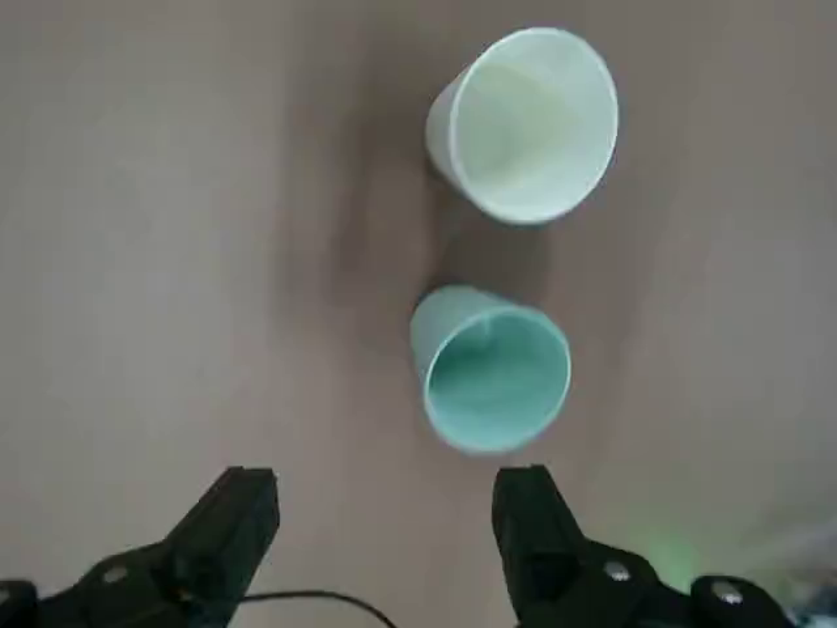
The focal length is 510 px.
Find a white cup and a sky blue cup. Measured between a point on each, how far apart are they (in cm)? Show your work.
White cup: pixel (521, 130), depth ~ 28.9 cm
Sky blue cup: pixel (492, 356), depth ~ 31.0 cm
Difference across the image ~ 13.2 cm
Depth difference = 31.0 - 28.9 = 2.1 cm
Straight-line distance = sqrt(difference across the image**2 + depth difference**2) = sqrt(13.2**2 + 2.1**2) = 13.4 cm
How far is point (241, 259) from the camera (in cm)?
27.9
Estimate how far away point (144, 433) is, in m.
0.297
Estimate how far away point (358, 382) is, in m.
0.320
